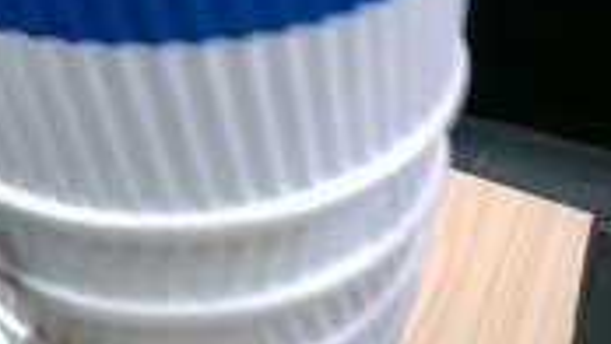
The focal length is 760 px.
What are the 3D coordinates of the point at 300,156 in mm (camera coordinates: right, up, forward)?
(-1, 2, 98)

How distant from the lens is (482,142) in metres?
1.633

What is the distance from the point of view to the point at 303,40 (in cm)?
8.9

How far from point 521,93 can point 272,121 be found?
1477mm

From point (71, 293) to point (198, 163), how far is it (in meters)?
0.023

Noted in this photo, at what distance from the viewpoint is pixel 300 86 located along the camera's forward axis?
0.092 meters

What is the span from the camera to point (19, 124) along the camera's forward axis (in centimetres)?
9.3

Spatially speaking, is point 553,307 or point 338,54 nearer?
point 338,54

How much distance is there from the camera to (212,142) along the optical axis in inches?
3.64

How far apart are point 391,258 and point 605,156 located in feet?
5.297

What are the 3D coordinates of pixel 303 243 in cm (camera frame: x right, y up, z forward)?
(-0.1, -1.0, 10.6)

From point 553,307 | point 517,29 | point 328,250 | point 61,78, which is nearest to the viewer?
point 61,78

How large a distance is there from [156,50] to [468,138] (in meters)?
1.592

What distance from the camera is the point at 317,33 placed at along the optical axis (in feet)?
0.294

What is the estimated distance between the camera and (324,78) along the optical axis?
93 millimetres

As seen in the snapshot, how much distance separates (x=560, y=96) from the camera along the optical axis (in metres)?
1.488

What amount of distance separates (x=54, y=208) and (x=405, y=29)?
5.1cm

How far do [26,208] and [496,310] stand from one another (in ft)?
1.203

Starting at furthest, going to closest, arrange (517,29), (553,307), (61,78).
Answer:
1. (517,29)
2. (553,307)
3. (61,78)

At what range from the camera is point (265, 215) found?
9.9 centimetres

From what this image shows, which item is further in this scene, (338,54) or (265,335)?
(265,335)

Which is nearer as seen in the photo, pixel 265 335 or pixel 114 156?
pixel 114 156

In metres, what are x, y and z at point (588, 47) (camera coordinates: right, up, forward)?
(0.485, 0.215, 1.405)
